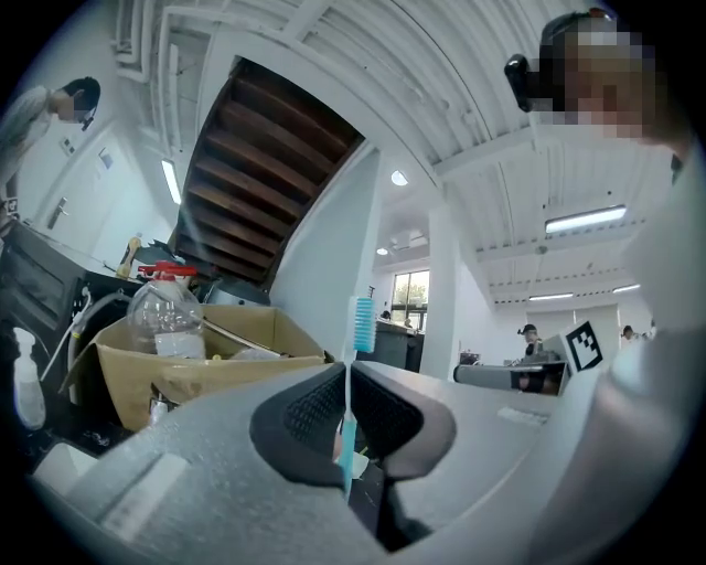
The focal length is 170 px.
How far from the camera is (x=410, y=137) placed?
116.3 centimetres

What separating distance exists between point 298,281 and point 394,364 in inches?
42.39

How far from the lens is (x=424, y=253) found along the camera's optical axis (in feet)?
22.073

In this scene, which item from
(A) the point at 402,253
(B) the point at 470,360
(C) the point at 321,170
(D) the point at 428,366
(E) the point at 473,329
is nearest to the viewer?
(D) the point at 428,366

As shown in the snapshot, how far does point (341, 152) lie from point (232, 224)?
141.0 cm

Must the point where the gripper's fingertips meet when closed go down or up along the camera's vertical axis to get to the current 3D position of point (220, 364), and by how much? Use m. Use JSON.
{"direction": "down", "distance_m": 0.120}

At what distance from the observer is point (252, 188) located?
4.479 feet

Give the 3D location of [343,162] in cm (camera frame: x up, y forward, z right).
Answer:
(111.9, 138.5, -7.9)

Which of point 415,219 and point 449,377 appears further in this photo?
point 415,219

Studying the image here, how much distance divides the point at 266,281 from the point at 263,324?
5.614ft

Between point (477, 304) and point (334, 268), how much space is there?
639.8 centimetres

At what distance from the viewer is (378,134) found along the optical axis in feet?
3.518

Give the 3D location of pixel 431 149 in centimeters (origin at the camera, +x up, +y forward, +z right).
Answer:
(129.5, 129.7, 78.8)

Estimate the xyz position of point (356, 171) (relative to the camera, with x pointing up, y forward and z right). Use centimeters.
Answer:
(105.8, 144.5, 4.8)

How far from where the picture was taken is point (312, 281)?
126.7cm

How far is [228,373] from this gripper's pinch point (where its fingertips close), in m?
0.342

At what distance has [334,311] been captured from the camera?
90.6 centimetres

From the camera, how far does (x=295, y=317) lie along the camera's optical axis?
1296 mm

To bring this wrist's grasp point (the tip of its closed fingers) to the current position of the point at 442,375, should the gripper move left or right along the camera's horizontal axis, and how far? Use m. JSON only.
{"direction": "right", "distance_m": 0.693}

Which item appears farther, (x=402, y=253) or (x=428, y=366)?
(x=402, y=253)

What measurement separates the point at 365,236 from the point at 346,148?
1.026m

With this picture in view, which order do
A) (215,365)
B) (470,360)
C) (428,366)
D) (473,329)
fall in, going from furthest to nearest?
1. (473,329)
2. (470,360)
3. (428,366)
4. (215,365)

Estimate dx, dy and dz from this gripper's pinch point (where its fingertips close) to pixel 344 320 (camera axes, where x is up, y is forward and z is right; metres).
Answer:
(-0.147, 0.705, -0.044)

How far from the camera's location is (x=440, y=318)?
127.3 cm

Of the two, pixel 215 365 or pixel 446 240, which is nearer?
pixel 215 365

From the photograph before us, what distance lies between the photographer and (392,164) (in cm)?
134.1

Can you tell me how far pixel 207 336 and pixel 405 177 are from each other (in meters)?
1.871
